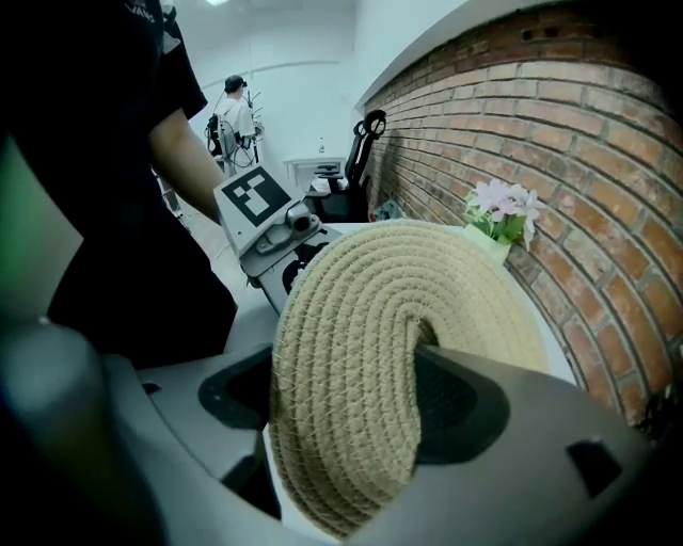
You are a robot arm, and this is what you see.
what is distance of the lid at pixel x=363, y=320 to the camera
8.4 cm
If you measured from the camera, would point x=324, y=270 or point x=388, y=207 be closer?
Point x=324, y=270
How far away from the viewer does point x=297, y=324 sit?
7.8 cm
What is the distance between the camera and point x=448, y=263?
9.5 cm
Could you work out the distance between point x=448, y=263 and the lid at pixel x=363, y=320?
6.7 cm
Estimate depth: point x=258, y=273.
14.8 cm
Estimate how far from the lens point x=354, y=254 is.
9.9 cm
